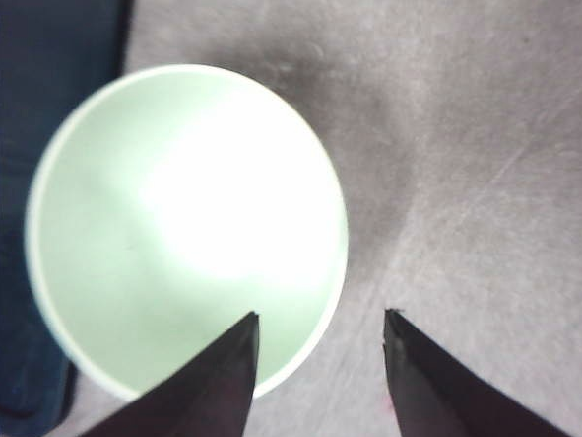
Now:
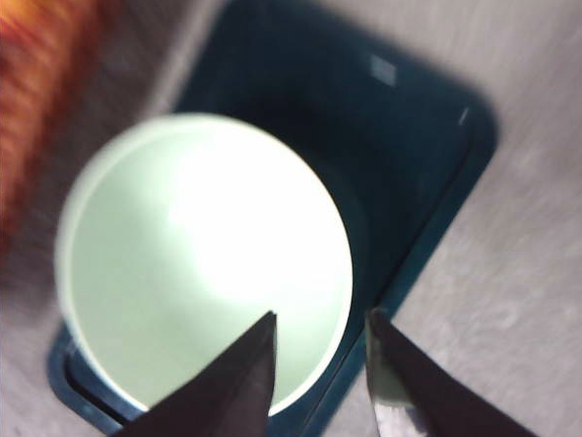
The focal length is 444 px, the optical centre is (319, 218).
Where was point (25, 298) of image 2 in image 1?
out of view
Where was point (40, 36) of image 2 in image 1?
out of view
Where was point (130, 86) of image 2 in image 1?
out of view
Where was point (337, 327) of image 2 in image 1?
moved
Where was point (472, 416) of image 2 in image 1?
on the gripper
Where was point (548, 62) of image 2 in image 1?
out of view
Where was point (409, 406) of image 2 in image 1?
on the gripper
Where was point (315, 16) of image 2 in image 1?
out of view
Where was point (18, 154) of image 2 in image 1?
out of view
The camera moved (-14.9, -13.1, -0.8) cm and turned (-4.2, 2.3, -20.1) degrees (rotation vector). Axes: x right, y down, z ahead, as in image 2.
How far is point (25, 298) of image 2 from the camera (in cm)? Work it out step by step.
Match in image 1: out of view, so can't triangulate
Depth ≈ 27.7 cm
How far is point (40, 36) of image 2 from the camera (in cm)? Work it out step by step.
Match in image 1: out of view, so can't triangulate
Depth ≈ 19.9 cm
